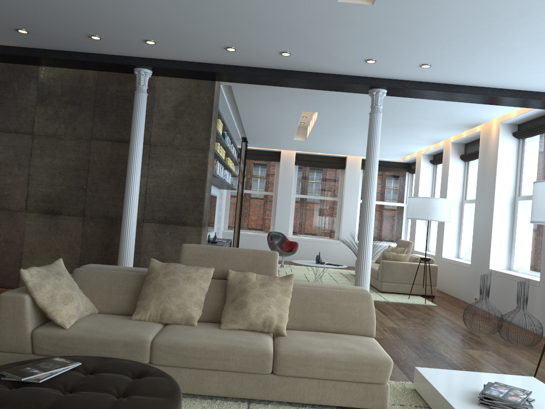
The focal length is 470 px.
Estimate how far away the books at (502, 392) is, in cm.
295.0
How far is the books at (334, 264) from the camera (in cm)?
871.8
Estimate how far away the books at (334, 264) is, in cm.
869.7
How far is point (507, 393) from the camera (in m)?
2.930
